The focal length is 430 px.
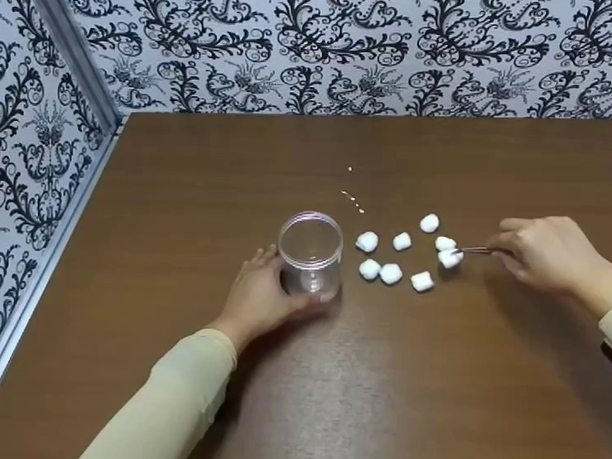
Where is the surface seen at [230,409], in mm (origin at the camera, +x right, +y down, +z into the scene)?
(-91, 218, 549)

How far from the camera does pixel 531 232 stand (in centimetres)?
49.7

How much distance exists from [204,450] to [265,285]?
19.8 cm

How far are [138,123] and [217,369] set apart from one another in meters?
0.609

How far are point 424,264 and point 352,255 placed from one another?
0.109m

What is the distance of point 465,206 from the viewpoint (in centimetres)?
72.6

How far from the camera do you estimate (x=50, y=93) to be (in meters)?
0.751

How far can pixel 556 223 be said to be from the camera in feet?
1.649

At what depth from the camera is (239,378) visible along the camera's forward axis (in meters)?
0.570

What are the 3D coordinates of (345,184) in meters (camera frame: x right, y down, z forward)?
(0.071, -0.081, 0.763)

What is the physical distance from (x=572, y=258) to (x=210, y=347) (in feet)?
1.350

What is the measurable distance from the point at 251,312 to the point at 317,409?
0.145m

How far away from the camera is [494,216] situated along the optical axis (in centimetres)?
71.1

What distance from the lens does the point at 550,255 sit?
484 mm

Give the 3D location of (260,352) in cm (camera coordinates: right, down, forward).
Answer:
(-6.0, 16.1, 58.7)

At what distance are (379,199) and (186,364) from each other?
421mm

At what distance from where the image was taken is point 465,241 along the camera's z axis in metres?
0.665

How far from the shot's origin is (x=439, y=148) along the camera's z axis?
0.823 metres
